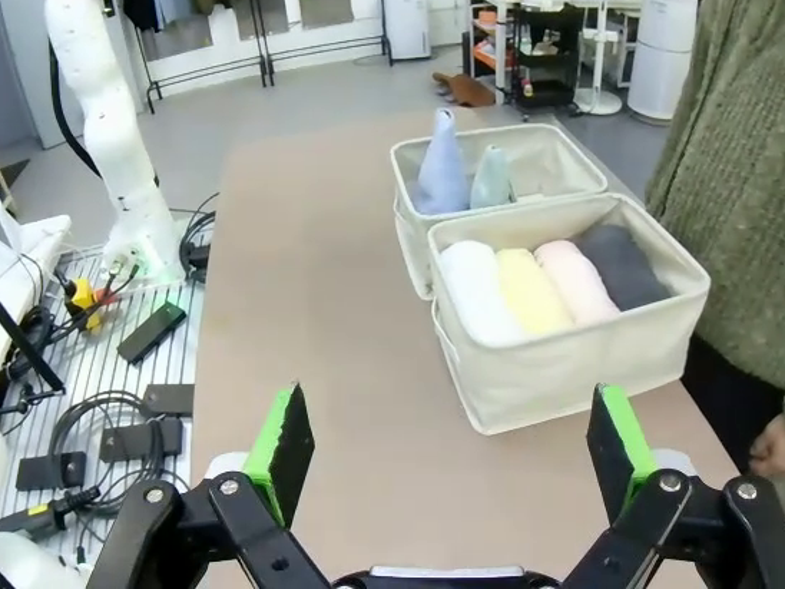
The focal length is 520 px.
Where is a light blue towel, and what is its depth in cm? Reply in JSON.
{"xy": [490, 191], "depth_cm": 67.0}
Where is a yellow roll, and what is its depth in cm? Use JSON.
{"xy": [535, 303], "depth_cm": 58.1}
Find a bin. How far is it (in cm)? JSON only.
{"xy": [516, 387], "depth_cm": 51.0}
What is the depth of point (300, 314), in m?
0.72
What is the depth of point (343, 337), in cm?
67.8
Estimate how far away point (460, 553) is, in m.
0.45
